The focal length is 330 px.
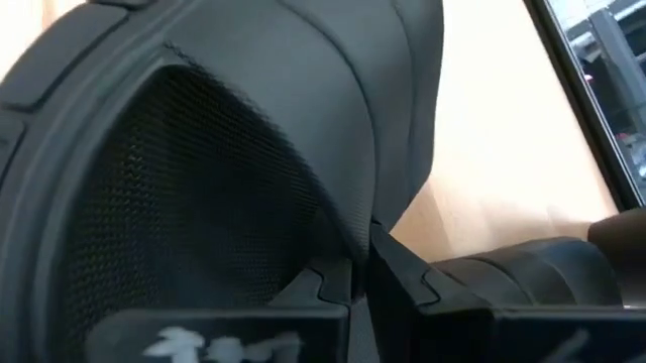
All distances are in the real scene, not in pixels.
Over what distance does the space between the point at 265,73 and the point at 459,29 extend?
0.272 meters

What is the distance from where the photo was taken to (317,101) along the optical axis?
8.4cm

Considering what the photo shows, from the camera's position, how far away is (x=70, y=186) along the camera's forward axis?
2.38 inches

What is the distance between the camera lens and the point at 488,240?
226 millimetres

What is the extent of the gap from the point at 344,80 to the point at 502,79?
0.902ft

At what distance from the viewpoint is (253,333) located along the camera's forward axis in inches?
1.37

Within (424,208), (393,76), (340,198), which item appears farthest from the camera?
(424,208)

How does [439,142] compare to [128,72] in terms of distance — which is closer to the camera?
[128,72]

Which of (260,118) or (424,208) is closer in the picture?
(260,118)

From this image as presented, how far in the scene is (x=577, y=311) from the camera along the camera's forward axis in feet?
0.113

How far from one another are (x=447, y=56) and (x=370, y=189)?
212mm

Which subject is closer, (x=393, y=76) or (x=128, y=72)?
(x=128, y=72)

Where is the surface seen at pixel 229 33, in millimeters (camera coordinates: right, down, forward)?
(-22, -34, 76)

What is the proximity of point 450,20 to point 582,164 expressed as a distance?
8.46 inches

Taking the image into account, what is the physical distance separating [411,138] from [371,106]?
0.142 ft

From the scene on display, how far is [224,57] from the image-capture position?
2.88 inches

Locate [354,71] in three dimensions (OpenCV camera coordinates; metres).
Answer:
(0.009, -0.031, 0.092)

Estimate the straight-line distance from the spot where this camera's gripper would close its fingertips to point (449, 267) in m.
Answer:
0.088

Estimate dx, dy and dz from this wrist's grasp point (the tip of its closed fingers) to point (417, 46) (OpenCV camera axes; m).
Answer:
(0.024, -0.069, 0.012)

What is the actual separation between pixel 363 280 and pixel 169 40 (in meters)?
0.076

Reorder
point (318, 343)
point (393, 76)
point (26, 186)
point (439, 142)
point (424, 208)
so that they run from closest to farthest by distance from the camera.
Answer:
point (318, 343), point (26, 186), point (393, 76), point (424, 208), point (439, 142)

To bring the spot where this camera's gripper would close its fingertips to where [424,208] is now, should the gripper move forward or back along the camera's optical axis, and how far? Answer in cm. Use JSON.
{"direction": "forward", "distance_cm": 9.3}

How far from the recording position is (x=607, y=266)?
0.784 feet

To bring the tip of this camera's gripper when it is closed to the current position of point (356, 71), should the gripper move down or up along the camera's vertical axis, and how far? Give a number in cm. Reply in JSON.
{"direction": "up", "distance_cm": 5.0}

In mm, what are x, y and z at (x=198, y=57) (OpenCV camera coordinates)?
(-27, -27, 70)

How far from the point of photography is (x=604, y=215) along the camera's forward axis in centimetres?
34.0

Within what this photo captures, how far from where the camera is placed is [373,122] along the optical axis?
101 millimetres
